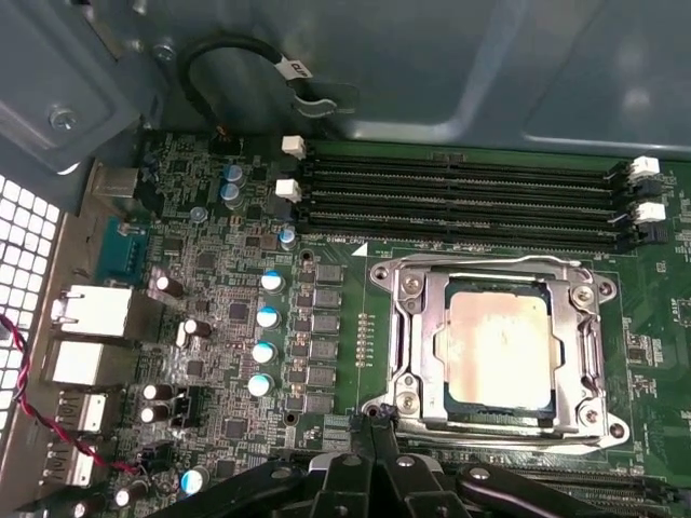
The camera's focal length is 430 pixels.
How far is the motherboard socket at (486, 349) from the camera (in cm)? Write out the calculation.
Actual span ≈ 8.4 cm
Edge pixels: (389, 344), (603, 357)
Span in pixels = √((603 - 389)² + (357 - 344)²) = 214 px
Depth = focal length × actual span / span in pixels = 430 × 8.4 / 214 = 16.9 cm
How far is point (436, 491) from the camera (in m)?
0.090
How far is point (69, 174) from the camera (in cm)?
15.5
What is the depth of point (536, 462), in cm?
16.1
